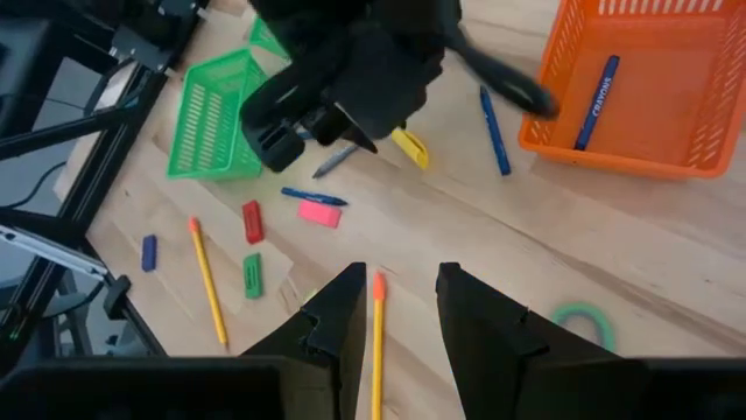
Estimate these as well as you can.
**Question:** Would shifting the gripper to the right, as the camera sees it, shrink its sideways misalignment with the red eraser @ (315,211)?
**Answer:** no

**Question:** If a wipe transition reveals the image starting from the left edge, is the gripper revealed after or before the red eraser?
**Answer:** after

